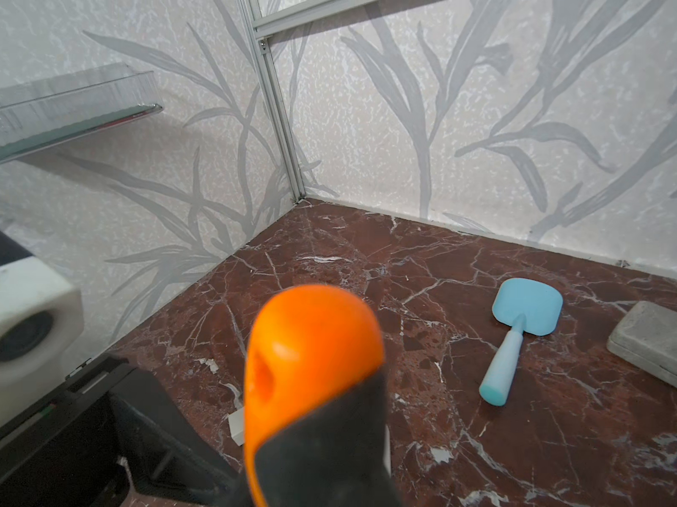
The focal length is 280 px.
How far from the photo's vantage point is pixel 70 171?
1.523ft

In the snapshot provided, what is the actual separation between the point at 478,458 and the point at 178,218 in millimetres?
668

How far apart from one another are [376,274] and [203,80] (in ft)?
1.782

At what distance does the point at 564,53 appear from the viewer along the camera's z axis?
41.1 cm

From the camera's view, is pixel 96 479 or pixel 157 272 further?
pixel 157 272

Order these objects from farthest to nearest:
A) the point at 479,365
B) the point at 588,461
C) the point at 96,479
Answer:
the point at 479,365 → the point at 588,461 → the point at 96,479

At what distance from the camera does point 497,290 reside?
463 mm

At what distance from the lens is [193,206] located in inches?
25.75

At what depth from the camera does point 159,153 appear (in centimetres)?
57.1

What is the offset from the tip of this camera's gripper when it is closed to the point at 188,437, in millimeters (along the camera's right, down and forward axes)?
(-59, 29, 32)

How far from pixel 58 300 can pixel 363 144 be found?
25.78 inches

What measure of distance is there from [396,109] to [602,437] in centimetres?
53.7

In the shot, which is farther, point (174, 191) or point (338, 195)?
point (338, 195)

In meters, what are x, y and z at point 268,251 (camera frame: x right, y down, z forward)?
(-0.167, -0.004, 0.655)

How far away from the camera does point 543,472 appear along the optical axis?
0.960ft

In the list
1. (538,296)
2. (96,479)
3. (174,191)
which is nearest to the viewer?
(96,479)

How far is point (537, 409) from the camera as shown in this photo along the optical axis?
334 mm

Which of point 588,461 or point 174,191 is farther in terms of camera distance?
point 174,191

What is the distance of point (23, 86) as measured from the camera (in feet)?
1.214

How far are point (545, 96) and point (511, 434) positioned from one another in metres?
0.426

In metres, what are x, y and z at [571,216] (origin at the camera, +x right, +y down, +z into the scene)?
(0.373, -0.057, 0.504)

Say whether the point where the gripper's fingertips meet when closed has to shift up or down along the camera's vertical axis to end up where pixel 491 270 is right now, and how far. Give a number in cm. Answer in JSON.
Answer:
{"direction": "up", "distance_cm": 2.5}

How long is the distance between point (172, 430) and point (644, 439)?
0.419m

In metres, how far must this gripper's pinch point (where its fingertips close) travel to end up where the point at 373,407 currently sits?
0.043

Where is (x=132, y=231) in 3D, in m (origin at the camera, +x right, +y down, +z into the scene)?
(-0.439, -0.044, 0.566)

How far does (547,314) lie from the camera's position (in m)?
0.403

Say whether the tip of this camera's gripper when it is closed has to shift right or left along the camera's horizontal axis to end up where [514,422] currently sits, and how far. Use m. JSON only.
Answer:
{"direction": "right", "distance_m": 0.198}
